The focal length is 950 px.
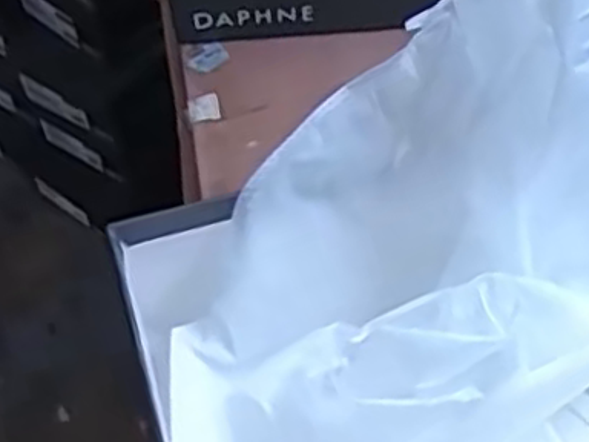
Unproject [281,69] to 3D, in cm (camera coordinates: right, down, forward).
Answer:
(-0.8, -9.4, 59.0)

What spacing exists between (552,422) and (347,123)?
173 millimetres

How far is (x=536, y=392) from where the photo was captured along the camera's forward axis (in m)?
0.389

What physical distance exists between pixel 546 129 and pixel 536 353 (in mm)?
93

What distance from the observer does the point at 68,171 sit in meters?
1.250

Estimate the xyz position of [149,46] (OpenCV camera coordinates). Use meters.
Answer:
(-0.153, -0.187, 1.037)

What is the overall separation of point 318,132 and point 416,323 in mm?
101

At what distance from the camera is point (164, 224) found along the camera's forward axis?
1.402ft

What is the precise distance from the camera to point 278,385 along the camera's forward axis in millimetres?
427

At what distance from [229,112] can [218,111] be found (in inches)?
0.70

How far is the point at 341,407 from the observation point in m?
0.388

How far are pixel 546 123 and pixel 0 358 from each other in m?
1.004

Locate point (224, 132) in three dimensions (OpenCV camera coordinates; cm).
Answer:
(-4.1, -5.3, 57.6)

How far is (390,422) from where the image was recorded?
37.8cm

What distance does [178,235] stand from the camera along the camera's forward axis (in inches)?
17.46

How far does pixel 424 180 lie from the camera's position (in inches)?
17.11

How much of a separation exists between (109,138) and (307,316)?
774 mm

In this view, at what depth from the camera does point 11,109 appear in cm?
126.6
